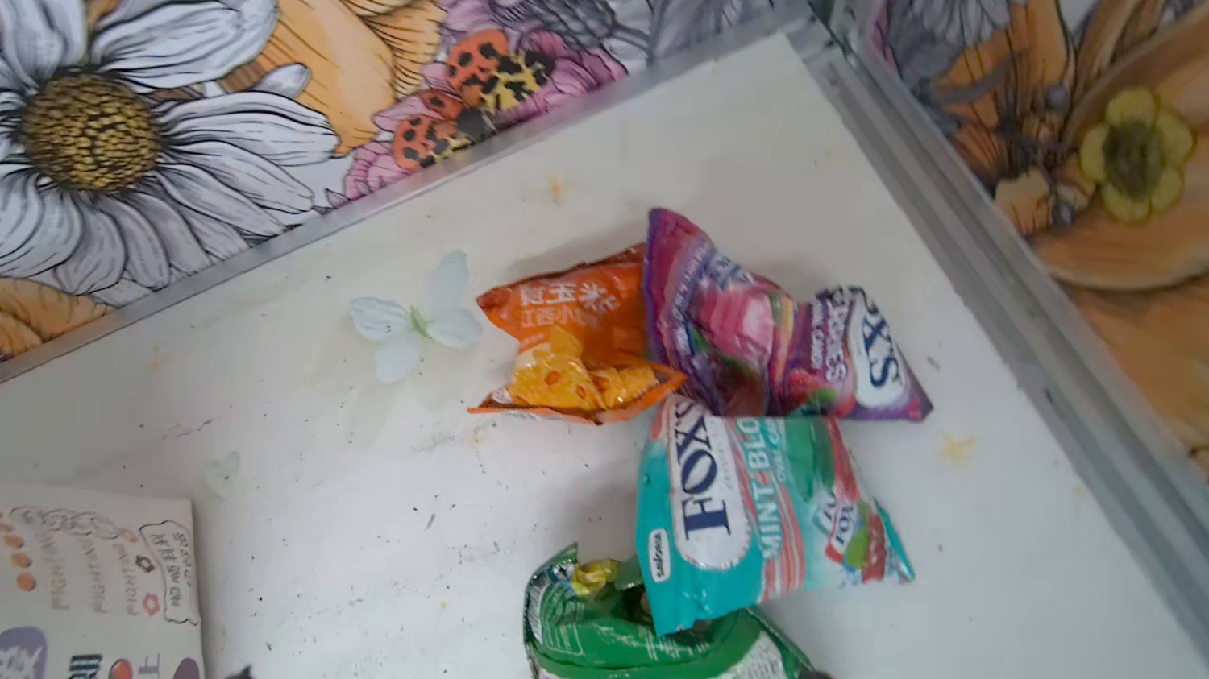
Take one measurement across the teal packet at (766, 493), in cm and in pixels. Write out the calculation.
True span ≈ 10.5 cm
Opposite edges: (637, 522), (854, 474)
Span in pixels = √((854 - 637)² + (522 - 474)²) = 222 px
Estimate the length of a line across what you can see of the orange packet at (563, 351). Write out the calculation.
True span ≈ 8.3 cm
Opposite edges: (541, 275), (585, 422)
Span in pixels = √((585 - 541)² + (422 - 275)²) = 153 px
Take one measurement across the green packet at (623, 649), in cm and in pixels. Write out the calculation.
True span ≈ 12.1 cm
Opposite edges: (529, 661), (779, 631)
Span in pixels = √((779 - 529)² + (661 - 631)²) = 252 px
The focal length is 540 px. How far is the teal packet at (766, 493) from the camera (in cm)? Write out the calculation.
Distance from the camera = focal length × true span / span in pixels = 540 × 10.5 / 222 = 25.5 cm
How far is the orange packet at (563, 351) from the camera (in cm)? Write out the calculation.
Distance from the camera = focal length × true span / span in pixels = 540 × 8.3 / 153 = 29.3 cm
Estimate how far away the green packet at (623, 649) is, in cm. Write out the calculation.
Distance from the camera = focal length × true span / span in pixels = 540 × 12.1 / 252 = 25.9 cm
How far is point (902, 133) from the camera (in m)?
0.40
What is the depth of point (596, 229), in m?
0.40
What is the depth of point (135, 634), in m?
0.31
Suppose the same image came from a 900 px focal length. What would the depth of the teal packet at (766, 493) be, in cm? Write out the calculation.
Distance from the camera = focal length × true span / span in pixels = 900 × 10.5 / 222 = 42.6 cm
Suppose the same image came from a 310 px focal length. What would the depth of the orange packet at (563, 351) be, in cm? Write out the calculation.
Distance from the camera = focal length × true span / span in pixels = 310 × 8.3 / 153 = 16.8 cm
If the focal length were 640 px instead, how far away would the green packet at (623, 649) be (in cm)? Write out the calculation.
Distance from the camera = focal length × true span / span in pixels = 640 × 12.1 / 252 = 30.7 cm
